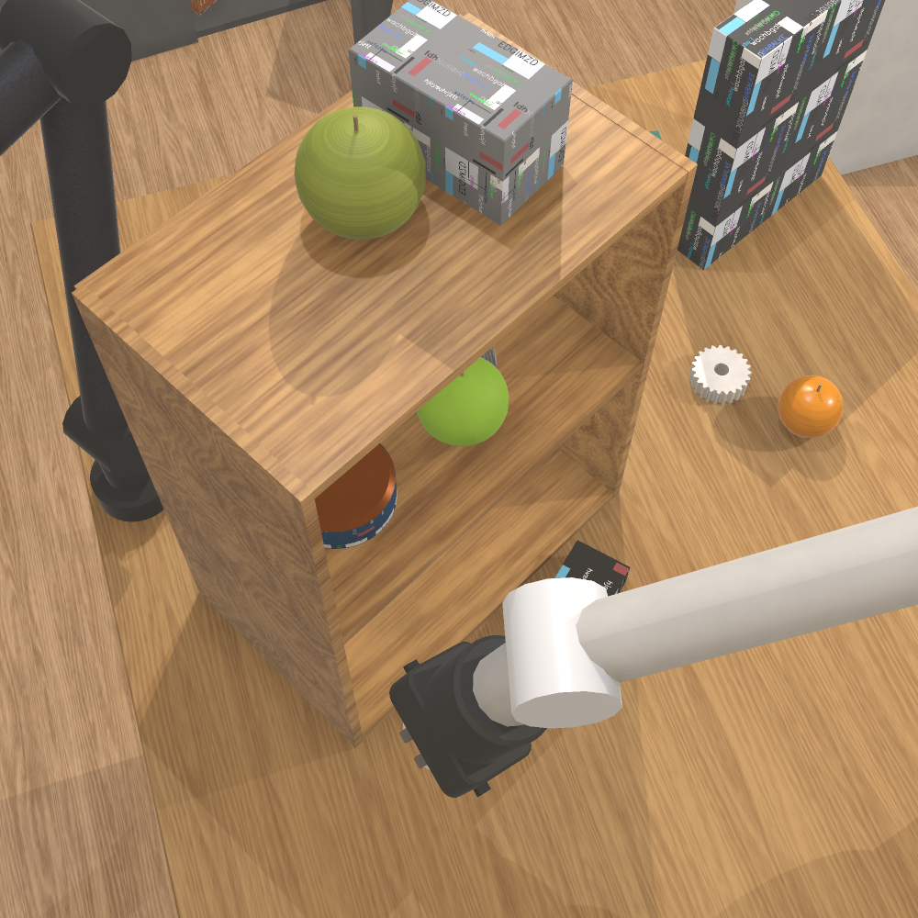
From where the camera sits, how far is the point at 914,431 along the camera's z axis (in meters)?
1.20

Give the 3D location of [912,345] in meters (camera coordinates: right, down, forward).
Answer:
(0.457, -0.114, 1.255)

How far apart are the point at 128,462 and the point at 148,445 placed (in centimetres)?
22.0

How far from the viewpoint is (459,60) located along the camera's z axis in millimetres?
737

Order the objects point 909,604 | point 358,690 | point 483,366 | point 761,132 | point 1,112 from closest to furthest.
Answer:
point 909,604, point 1,112, point 483,366, point 358,690, point 761,132

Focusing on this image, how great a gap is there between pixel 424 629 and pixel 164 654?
22.7cm

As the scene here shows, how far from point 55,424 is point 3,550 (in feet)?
0.79

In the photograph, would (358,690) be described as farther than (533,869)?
Yes

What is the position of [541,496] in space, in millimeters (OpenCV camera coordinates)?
(76, 34, 1156)

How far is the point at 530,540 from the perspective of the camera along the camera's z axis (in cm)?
113.3

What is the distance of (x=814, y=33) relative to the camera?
110.1 cm

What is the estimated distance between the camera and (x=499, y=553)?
1.13 m

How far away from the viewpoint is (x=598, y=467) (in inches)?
45.14

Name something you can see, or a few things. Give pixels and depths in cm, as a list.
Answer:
- box (768, 112): 114.6 cm

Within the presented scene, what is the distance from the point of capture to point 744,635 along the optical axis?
0.67 metres

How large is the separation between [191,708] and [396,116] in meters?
0.55

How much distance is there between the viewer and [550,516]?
1146mm

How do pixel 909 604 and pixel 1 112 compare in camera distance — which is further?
pixel 1 112
